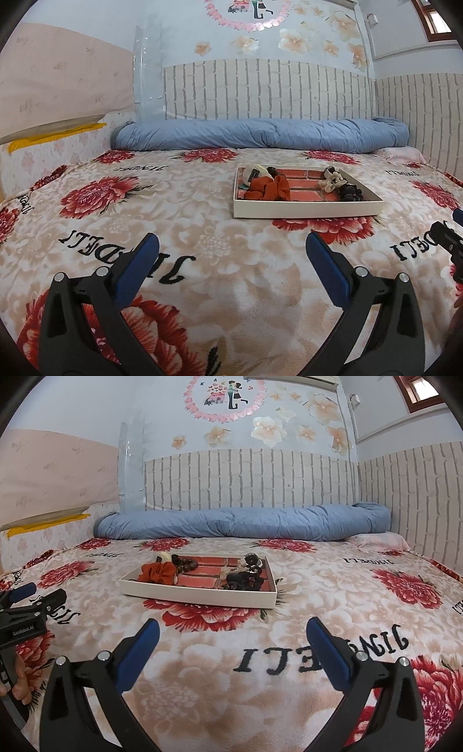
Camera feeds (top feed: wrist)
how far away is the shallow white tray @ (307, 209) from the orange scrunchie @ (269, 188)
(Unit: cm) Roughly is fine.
I'd say 8 centimetres.
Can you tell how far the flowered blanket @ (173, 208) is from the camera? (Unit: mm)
I'd say 347 millimetres.
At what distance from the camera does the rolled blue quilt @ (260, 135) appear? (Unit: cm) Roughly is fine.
Depth: 90 centimetres.
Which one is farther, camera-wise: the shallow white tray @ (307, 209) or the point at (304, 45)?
The point at (304, 45) is further.
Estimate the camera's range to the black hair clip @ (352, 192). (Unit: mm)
Somewhere near 325 millimetres.
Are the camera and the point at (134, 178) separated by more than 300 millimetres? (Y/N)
Y
